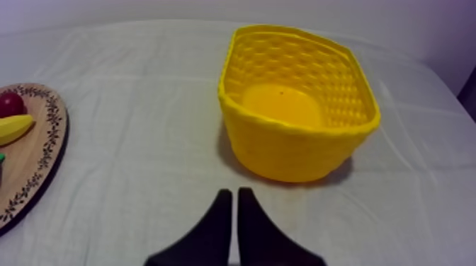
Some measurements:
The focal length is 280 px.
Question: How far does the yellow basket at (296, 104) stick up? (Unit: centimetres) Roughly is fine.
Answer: 10 cm

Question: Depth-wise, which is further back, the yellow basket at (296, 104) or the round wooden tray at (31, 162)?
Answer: the yellow basket

